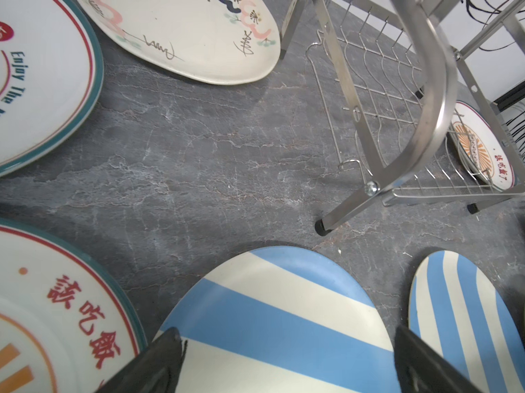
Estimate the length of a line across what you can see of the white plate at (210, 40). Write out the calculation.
Physical span ~ 16.9 cm
Edges: (116, 42), (279, 42)
Span in pixels = 279 - 116 = 163 px
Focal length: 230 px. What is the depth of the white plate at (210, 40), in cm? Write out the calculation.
Distance from the camera = focal length * physical span / span in pixels = 230 * 16.9 / 163 = 23.8 cm
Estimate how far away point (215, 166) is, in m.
0.207
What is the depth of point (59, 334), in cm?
12.6
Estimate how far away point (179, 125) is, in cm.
20.6
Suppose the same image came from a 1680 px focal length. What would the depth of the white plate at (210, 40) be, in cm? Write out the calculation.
Distance from the camera = focal length * physical span / span in pixels = 1680 * 16.9 / 163 = 174.2 cm
